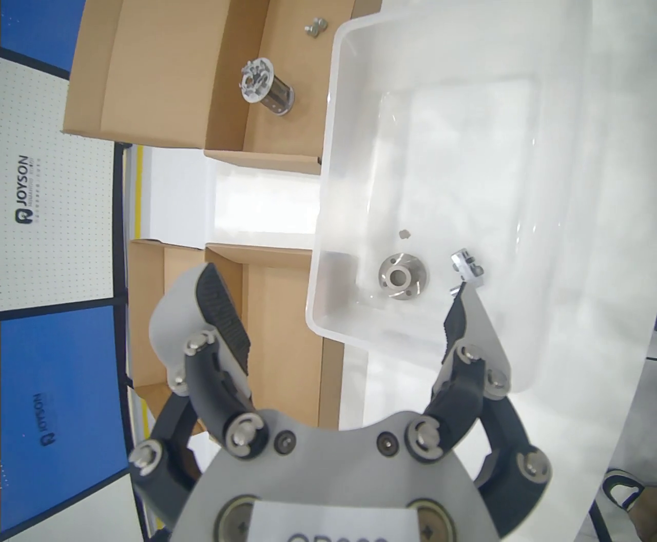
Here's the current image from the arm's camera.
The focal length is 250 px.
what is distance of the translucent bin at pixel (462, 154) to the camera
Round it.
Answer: about 25 cm
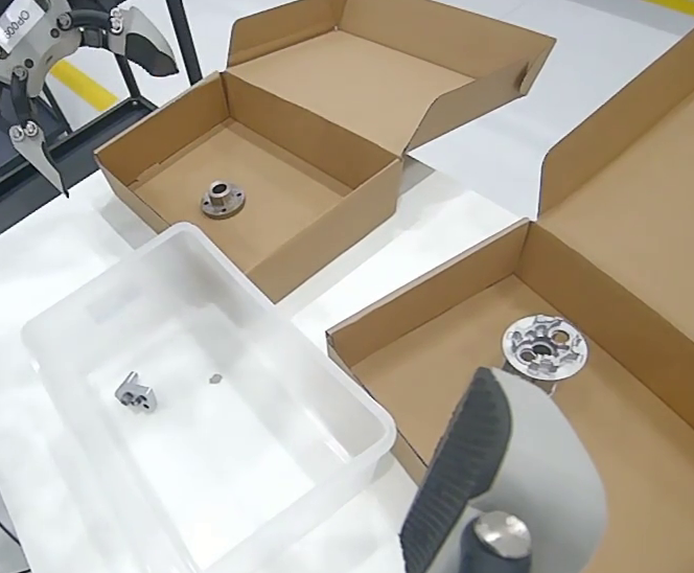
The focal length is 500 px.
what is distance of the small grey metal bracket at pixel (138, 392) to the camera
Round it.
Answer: about 45 cm
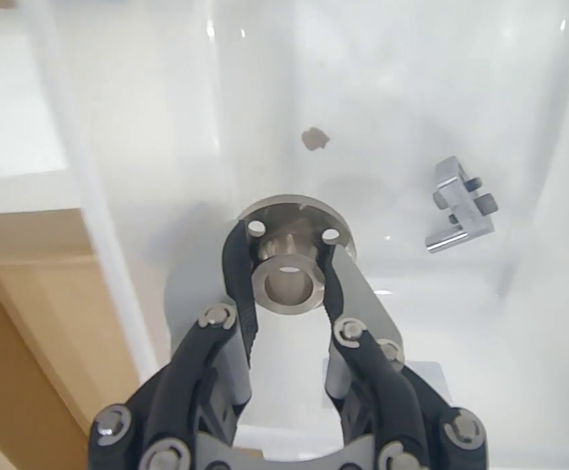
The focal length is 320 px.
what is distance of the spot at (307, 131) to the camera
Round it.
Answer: about 17 cm
